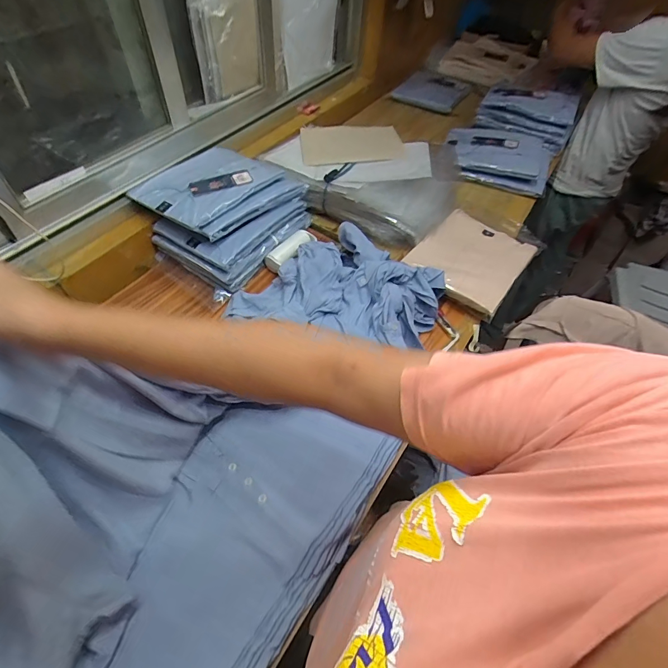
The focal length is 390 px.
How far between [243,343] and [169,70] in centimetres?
72.2

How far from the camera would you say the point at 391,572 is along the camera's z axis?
258mm

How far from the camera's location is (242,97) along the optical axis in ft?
3.088

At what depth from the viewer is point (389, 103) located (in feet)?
4.395

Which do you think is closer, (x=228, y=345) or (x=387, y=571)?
(x=387, y=571)

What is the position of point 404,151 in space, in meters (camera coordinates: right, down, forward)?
(0.185, -0.478, 1.019)

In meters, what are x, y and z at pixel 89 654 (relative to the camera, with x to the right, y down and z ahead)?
(-0.255, 0.334, 0.406)

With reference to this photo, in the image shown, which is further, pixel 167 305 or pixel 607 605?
pixel 167 305

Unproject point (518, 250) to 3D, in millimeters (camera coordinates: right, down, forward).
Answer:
(415, -188, 875)

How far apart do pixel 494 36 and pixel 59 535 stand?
6.520ft

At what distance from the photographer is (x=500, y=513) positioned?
231mm

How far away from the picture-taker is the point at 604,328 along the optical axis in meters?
0.957

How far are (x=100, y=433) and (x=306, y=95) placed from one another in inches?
40.47

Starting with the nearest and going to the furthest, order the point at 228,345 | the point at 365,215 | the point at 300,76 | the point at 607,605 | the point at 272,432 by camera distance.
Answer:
1. the point at 607,605
2. the point at 228,345
3. the point at 272,432
4. the point at 365,215
5. the point at 300,76

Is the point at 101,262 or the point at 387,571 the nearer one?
the point at 387,571

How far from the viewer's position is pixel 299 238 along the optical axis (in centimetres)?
81.7

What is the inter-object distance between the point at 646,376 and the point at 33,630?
53.2 centimetres

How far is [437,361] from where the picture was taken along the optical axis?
282 millimetres

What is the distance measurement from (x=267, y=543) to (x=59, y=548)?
8.87 inches

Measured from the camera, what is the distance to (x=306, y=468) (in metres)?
0.562

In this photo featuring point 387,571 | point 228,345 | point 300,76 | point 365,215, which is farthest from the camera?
point 300,76

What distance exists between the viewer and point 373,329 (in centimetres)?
68.7

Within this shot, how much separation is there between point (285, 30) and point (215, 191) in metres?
0.537
